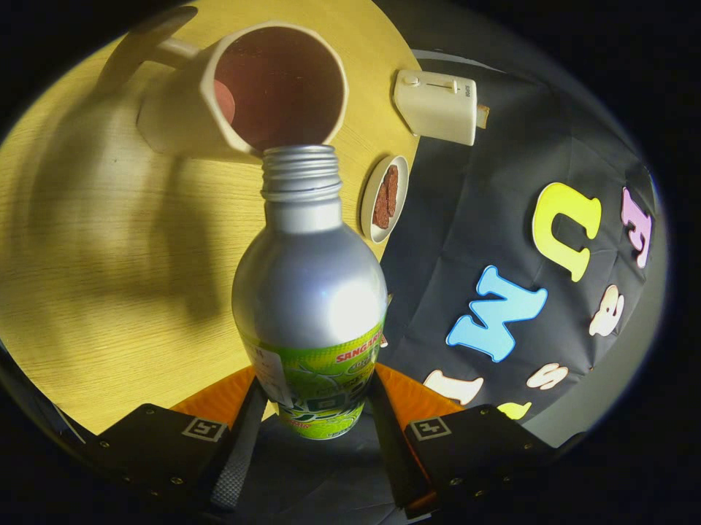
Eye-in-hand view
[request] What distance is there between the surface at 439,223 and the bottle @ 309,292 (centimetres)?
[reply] About 71.8 centimetres apart.
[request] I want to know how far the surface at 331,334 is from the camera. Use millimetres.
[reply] 76 millimetres.
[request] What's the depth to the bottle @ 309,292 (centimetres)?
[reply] I'd estimate 7.2 centimetres.
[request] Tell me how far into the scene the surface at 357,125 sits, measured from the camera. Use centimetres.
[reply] About 32.8 centimetres.
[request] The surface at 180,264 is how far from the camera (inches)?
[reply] The depth is 7.3 inches.
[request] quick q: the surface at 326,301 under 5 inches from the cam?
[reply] Yes.
